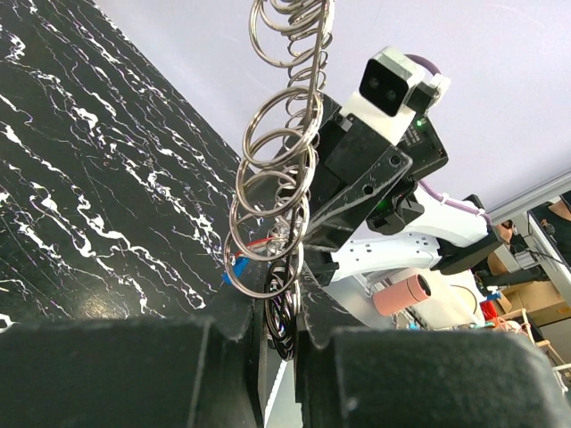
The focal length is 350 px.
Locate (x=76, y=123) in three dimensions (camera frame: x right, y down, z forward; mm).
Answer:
(-330, -147, 539)

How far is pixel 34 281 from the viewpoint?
15.34 inches

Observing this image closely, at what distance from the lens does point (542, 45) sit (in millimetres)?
613

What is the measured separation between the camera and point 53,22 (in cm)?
61.7

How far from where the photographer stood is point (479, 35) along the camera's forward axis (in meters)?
0.629

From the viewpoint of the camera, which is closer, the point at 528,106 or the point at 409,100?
the point at 409,100

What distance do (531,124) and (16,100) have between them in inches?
34.90

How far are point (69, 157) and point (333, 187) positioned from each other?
409 mm

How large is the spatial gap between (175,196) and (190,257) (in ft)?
0.385

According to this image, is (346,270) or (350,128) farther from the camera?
(346,270)

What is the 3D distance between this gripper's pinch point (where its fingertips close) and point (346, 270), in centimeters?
43.4

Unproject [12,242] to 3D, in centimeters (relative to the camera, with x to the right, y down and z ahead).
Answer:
(-31.4, 2.9, 39.3)

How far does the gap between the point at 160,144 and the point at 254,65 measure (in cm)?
27.9

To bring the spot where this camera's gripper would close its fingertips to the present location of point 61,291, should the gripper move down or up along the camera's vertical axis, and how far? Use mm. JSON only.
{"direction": "down", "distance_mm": 67}

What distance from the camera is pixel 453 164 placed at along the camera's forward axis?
0.754 meters

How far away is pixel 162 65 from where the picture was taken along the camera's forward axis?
780 millimetres

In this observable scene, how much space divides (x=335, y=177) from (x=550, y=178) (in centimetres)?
65.1

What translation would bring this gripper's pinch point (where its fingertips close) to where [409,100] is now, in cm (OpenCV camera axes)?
(10.4, -11.6, 13.7)

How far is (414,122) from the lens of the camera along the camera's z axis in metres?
0.341

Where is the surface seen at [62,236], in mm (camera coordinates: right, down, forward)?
(-284, 25, 436)

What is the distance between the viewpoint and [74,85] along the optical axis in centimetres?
57.7

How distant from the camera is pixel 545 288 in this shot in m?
3.949

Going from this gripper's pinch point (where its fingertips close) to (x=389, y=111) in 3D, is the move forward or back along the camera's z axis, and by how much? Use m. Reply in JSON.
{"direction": "forward", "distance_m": 0.147}

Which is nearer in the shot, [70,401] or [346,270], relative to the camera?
[70,401]

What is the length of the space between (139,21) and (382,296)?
2.865 feet

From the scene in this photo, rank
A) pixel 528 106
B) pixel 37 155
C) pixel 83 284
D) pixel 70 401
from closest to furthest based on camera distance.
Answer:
pixel 70 401
pixel 83 284
pixel 37 155
pixel 528 106

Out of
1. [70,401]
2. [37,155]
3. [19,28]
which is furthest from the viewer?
[19,28]
